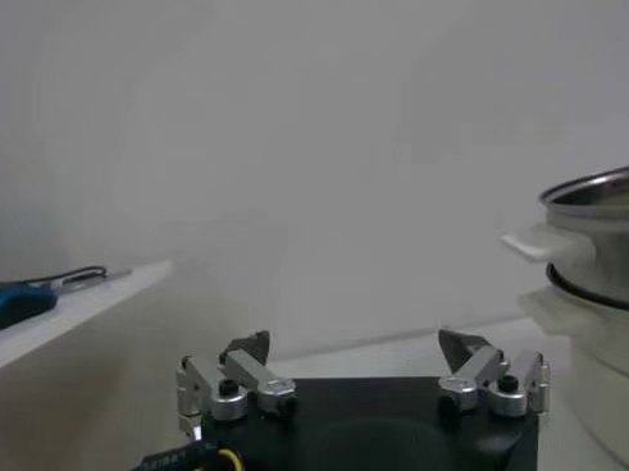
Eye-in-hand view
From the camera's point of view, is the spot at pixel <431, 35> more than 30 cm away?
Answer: yes
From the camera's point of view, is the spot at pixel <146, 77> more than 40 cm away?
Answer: yes
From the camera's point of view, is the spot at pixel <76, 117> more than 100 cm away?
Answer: no
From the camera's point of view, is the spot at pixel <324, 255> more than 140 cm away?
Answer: no
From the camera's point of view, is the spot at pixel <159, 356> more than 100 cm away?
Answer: no
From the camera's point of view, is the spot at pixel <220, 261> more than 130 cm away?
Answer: no
